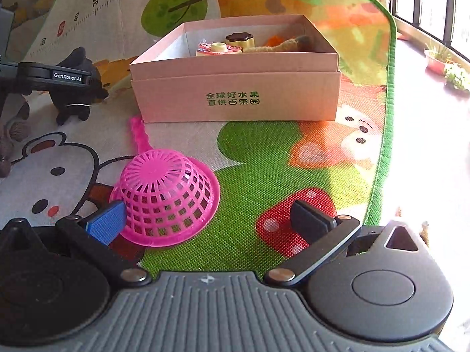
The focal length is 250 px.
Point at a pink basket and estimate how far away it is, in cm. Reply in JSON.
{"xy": [169, 192], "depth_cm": 13.0}
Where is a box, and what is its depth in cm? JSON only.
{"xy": [176, 86], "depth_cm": 22.8}
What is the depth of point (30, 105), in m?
0.372
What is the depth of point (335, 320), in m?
0.036
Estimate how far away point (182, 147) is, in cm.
22.5
